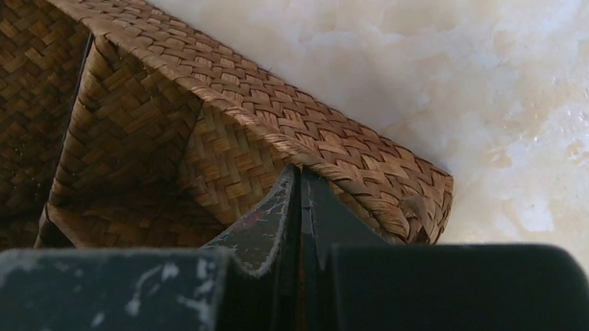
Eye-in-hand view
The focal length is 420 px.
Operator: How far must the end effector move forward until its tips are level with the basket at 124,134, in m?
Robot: 0.052 m
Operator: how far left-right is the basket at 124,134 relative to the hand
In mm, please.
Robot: 96 mm to the left
